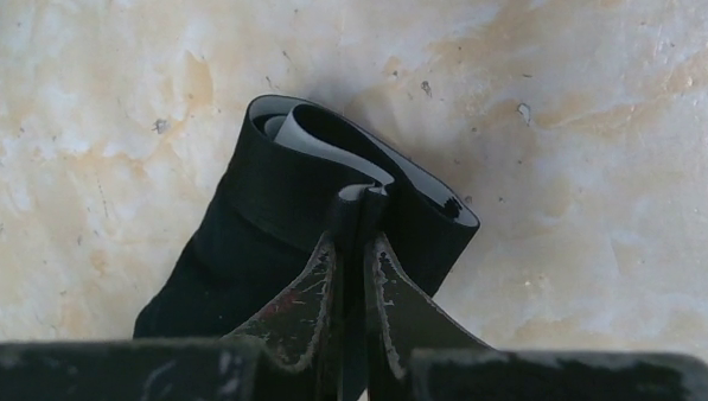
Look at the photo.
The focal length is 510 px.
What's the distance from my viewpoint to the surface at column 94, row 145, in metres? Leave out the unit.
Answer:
0.226
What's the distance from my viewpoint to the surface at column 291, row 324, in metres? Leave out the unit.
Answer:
0.083
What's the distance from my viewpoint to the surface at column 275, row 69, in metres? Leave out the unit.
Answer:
0.175
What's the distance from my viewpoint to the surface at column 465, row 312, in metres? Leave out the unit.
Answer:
0.173
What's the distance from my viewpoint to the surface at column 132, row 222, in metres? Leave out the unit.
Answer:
0.231
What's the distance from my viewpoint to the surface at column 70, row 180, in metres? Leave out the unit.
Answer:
0.240
